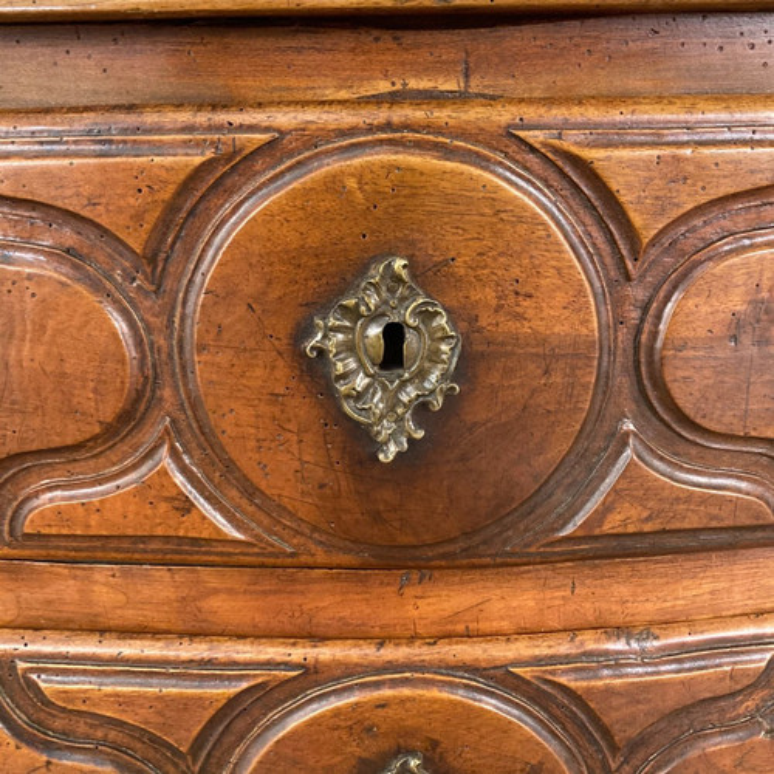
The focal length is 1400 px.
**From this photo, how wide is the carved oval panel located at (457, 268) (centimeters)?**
Roughly 16.7 centimeters.

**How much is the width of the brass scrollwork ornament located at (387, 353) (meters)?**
The brass scrollwork ornament located at (387, 353): about 0.061 meters.

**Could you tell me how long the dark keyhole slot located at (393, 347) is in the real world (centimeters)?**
It's about 2.0 centimeters long.

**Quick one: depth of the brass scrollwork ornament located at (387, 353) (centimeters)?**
58.8 centimeters from the camera.

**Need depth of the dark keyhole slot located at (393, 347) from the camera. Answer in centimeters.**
58.7 centimeters from the camera.

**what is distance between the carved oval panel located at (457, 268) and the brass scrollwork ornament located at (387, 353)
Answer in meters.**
Around 0.047 meters.

